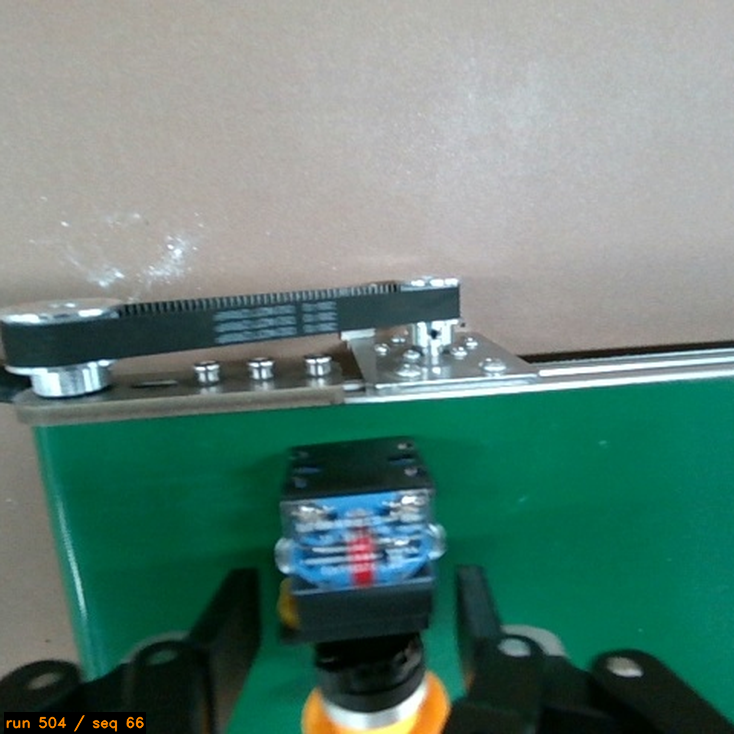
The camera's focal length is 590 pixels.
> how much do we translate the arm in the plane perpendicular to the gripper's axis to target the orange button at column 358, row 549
Right 0.1 inches / up 1.0 inches.
